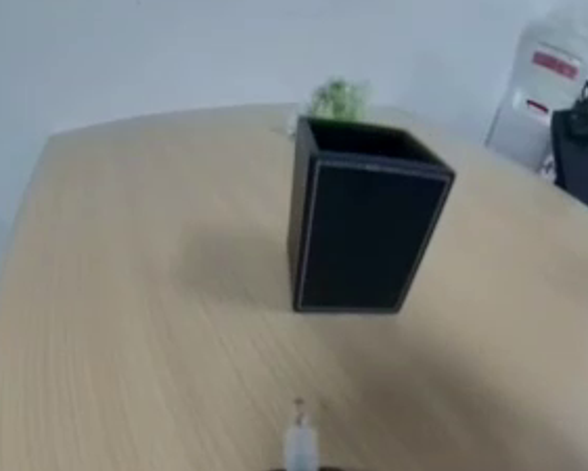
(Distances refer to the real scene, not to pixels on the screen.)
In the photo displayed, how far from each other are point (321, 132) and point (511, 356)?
0.242 metres

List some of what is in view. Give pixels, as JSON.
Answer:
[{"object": "marker", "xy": [300, 465]}]

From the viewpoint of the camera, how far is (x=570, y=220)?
48.9 centimetres

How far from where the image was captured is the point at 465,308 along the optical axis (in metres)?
0.266

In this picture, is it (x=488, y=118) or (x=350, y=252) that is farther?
(x=488, y=118)

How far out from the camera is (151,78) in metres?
0.696

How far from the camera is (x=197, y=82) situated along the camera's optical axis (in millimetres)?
753

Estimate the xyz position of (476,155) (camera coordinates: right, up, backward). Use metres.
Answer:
(0.413, 0.197, -0.685)

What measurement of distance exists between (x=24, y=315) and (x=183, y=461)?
0.199 metres

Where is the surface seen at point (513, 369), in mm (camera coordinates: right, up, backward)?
(183, -101, -212)

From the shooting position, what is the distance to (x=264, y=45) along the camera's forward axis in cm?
77.9

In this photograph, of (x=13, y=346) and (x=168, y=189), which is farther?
(x=168, y=189)

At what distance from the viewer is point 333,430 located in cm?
16.5

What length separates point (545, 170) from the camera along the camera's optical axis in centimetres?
124.0

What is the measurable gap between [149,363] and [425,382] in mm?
199

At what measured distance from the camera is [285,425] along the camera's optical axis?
6.49 inches

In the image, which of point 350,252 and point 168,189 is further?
point 168,189

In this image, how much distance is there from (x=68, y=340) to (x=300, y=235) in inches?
7.68
